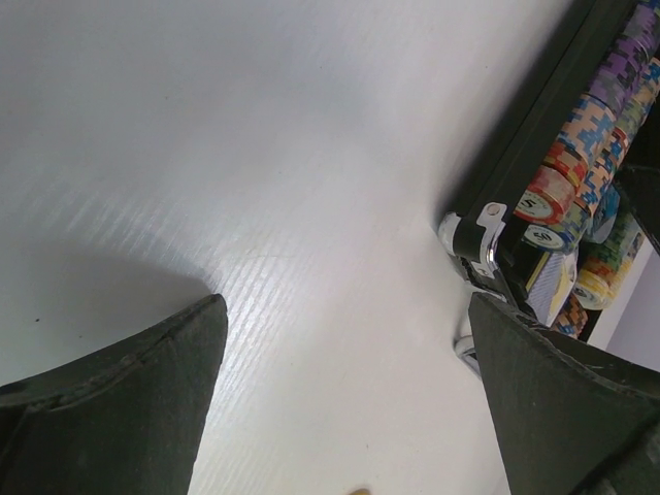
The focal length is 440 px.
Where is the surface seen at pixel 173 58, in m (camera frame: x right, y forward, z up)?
(-0.041, 0.117, 0.049)

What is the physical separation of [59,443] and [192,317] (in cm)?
5.5

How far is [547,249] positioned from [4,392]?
28.2 cm

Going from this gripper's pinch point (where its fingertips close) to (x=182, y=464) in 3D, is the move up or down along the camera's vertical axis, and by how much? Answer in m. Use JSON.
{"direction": "down", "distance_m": 0.036}

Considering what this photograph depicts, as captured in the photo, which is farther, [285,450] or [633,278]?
[633,278]

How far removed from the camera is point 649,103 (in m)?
0.273

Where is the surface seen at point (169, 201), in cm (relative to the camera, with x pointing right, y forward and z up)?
(-4.6, 12.9, 1.3)

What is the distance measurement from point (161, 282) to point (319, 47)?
0.297 ft

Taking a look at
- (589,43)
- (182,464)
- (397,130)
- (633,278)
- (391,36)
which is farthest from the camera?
(633,278)

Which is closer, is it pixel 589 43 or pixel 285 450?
pixel 285 450

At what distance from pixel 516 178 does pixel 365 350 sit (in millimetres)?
113

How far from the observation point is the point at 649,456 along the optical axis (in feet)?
0.191

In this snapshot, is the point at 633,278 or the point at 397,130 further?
the point at 633,278

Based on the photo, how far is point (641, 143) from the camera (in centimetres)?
34.3

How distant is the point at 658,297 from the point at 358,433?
788mm

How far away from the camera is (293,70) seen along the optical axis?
5.62 inches

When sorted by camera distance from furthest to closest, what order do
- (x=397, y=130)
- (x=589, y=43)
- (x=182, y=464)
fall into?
(x=589, y=43) > (x=397, y=130) > (x=182, y=464)

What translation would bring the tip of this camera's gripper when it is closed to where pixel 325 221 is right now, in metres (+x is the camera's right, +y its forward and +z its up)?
(-0.007, 0.026, 0.029)

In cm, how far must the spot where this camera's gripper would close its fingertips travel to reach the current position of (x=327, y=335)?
5.6

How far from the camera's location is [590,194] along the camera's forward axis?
25.8cm

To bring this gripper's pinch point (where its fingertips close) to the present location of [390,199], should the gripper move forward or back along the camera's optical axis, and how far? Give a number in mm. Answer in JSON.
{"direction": "forward", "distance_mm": 49}

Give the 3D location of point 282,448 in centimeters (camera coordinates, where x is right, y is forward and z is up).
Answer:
(-2.2, 20.5, -9.3)

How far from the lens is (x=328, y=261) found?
7.24 inches

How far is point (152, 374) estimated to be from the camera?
9.6cm

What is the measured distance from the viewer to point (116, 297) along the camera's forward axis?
0.419ft

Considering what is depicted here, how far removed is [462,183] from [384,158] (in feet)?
0.230

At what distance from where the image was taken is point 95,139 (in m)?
0.111
